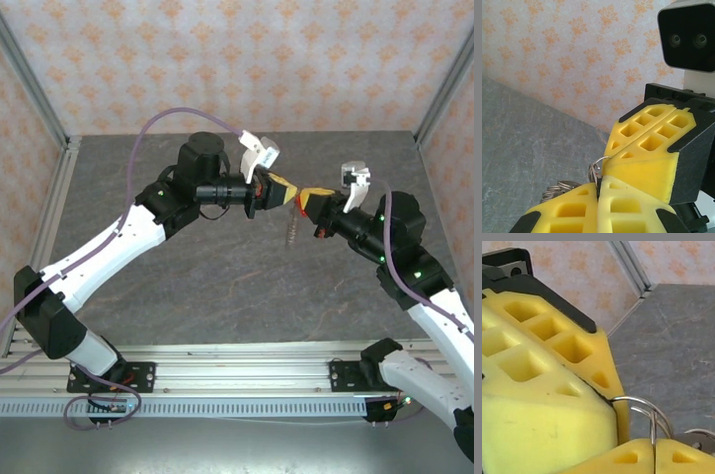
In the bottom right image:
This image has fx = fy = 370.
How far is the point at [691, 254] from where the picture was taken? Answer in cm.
around 80.5 cm

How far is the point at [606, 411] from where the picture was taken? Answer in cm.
around 10.1 cm

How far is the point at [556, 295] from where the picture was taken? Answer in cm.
around 14.1 cm

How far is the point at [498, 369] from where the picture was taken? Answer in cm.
around 10.6 cm

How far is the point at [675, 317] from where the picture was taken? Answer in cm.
around 79.3 cm

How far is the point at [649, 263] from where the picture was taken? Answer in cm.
around 93.9 cm

